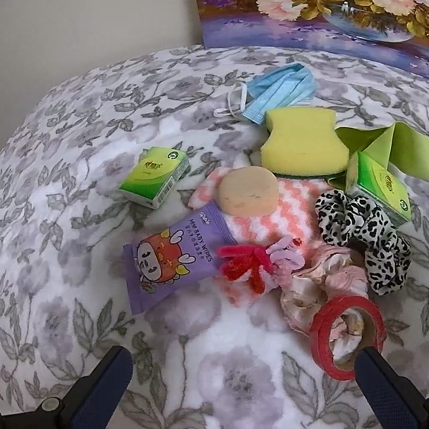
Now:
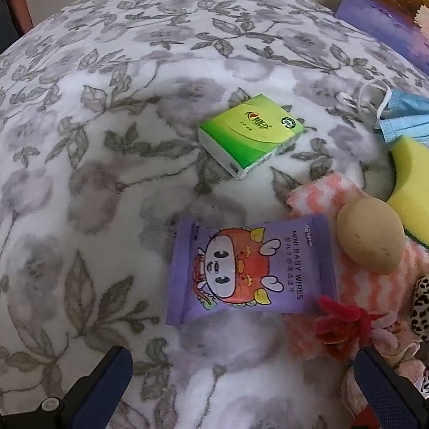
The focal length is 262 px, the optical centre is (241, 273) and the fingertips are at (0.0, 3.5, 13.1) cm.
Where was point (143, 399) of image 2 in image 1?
[141, 382]
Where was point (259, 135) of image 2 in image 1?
[156, 173]
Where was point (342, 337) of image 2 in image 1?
[244, 271]
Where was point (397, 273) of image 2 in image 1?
[288, 207]
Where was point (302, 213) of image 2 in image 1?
[199, 206]
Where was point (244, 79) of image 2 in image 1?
[145, 141]
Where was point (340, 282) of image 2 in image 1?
[240, 236]
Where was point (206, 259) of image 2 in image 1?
[138, 262]
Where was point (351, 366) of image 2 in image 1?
[281, 296]
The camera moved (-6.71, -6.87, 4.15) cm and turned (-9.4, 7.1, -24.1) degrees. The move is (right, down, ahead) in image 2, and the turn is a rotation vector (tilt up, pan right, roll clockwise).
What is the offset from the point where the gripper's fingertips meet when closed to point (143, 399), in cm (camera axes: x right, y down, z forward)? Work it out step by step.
Same point in image 1: (141, 382)
Lens distortion: too large to triangulate
Depth ≈ 14.7 cm
Right of the camera ≈ -6.3 cm
Down from the camera ≈ 8.1 cm
From the fingertips = (right, down, depth) − fingertips = (-6.3, 8.1, 14.7) − (0.0, 3.5, 13.1) = (-6.3, 4.6, 1.6) cm
Between the fingers? no
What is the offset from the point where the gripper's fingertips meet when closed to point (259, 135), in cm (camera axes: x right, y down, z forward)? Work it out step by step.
Same point in image 1: (156, 173)
Lens distortion: too large to triangulate
Depth ≈ 16.0 cm
Right of the camera ≈ 1.2 cm
Down from the camera ≈ -9.4 cm
From the fingertips = (right, down, depth) − fingertips = (1.2, -9.4, 16.0) − (0.0, 3.5, 13.1) = (1.2, -12.9, 2.9) cm
Between the fingers? no
